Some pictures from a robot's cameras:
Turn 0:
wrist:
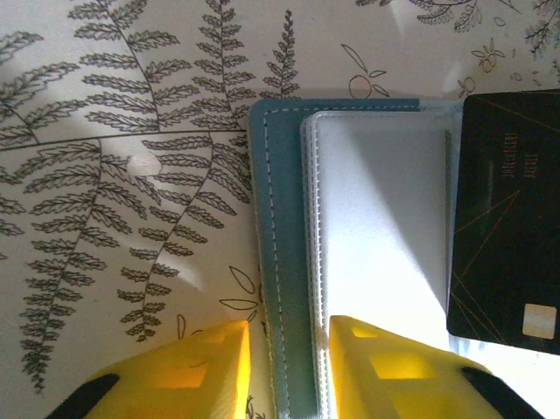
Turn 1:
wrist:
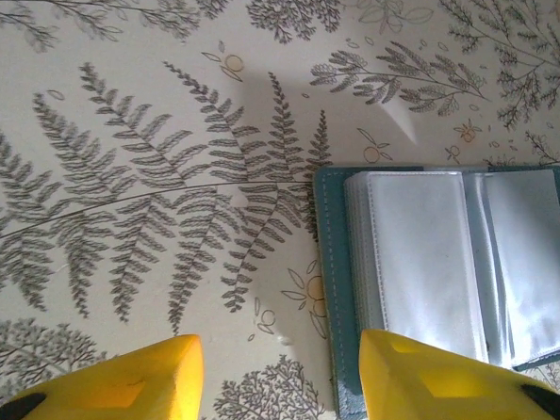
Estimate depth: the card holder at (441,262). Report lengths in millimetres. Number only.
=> 161
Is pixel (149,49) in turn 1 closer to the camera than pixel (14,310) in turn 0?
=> No.
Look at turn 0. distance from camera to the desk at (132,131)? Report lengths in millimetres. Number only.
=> 79
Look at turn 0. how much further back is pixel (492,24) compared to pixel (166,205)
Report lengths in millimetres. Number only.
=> 48
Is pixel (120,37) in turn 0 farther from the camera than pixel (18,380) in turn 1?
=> No.
